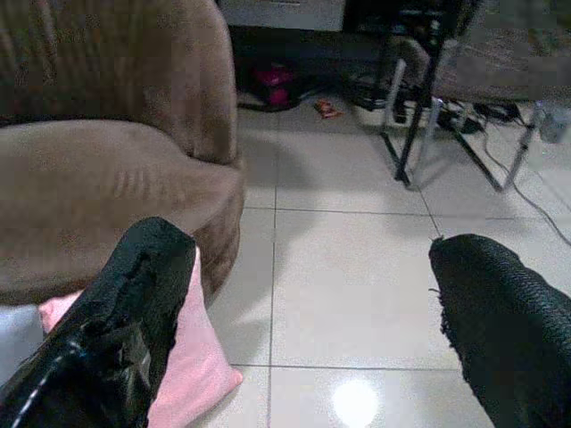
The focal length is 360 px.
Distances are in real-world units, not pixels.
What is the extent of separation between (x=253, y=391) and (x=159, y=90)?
0.716 metres

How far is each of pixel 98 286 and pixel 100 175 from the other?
0.737 m

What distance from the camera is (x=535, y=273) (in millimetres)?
74

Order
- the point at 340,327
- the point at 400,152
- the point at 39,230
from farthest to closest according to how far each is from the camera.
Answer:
the point at 400,152
the point at 340,327
the point at 39,230

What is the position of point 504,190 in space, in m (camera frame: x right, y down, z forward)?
(0.865, -0.078, 1.416)

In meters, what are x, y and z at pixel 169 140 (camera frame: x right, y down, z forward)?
(-0.282, -0.170, 0.877)

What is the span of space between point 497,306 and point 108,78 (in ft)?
3.275

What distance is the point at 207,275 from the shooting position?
828 millimetres

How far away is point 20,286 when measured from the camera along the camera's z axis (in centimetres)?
57.6

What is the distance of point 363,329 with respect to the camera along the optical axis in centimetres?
94.3

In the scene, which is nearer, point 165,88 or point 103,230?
point 103,230

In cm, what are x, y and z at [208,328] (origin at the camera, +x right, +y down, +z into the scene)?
(-15.3, 23.5, 71.5)

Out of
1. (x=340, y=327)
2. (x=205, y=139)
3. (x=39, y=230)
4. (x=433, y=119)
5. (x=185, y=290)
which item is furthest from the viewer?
(x=433, y=119)

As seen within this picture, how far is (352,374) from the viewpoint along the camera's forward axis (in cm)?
85.8

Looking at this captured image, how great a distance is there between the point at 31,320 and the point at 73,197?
0.732 ft

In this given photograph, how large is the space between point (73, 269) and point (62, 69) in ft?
1.800

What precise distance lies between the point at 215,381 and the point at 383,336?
446 mm

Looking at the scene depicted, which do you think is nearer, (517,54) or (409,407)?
(409,407)

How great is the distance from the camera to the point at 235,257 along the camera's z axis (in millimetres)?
990

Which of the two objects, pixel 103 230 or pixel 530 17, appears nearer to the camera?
pixel 103 230

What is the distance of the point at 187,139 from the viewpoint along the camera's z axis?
0.796 m

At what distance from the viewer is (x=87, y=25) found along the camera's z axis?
0.836m

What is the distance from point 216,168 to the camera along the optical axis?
2.662 ft
